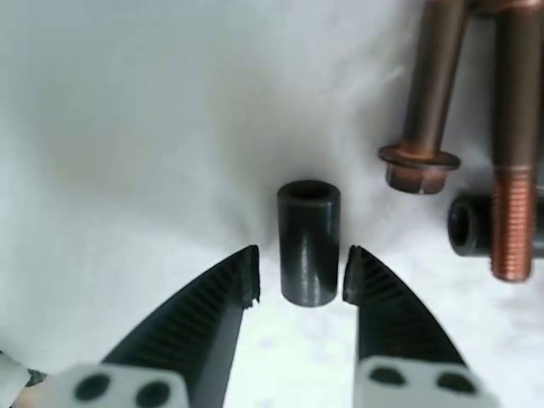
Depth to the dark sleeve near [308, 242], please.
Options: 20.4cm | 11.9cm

11.9cm

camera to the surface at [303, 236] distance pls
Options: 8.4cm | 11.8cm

11.8cm

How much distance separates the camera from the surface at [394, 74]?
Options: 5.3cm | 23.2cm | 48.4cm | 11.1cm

11.1cm

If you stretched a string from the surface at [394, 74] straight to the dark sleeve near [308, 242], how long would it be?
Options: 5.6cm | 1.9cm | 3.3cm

5.6cm

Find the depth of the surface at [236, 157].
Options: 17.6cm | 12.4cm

12.4cm

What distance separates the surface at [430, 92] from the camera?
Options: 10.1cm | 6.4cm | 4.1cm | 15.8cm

10.1cm

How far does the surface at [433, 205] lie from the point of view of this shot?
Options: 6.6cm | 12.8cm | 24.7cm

12.8cm

